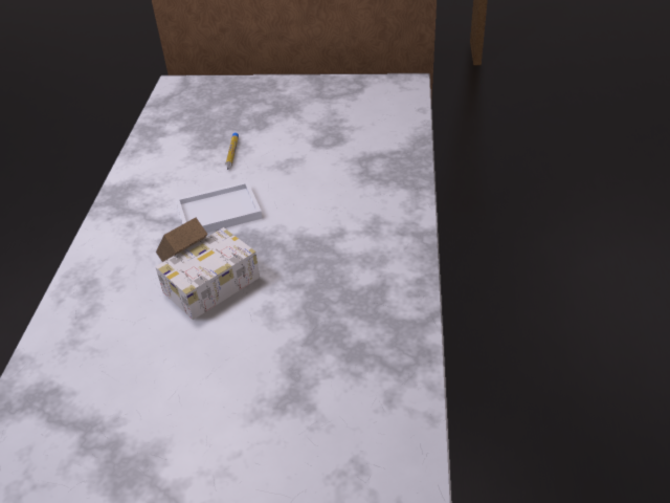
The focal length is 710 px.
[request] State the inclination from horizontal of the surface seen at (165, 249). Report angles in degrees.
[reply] 90 degrees
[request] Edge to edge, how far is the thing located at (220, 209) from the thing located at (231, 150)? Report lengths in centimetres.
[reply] 5.7 centimeters
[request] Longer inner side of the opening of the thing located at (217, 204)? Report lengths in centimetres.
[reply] 10.5 centimeters
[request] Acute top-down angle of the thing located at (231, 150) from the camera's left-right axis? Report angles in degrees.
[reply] 89 degrees
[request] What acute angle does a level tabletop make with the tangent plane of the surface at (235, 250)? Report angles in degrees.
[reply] 0 degrees
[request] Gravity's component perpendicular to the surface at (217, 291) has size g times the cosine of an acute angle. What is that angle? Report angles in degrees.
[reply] 90 degrees
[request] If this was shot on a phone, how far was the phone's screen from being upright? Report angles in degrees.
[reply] 42 degrees
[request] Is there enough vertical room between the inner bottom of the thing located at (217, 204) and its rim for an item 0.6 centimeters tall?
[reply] Yes
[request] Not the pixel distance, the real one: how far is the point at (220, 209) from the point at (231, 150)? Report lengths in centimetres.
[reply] 15.2 centimeters
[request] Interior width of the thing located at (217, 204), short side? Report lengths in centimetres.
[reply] 7.1 centimeters
